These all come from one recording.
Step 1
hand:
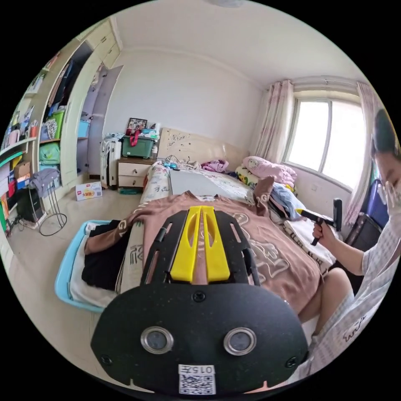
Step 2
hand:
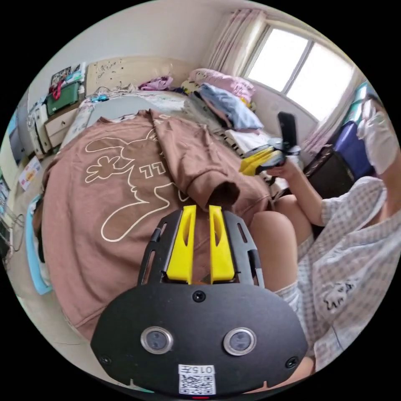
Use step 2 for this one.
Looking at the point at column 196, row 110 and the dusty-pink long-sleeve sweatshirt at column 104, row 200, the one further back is the point at column 196, row 110.
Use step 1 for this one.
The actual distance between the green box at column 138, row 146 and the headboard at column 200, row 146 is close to 1.25 metres.
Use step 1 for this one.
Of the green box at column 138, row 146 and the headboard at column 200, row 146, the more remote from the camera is the headboard.
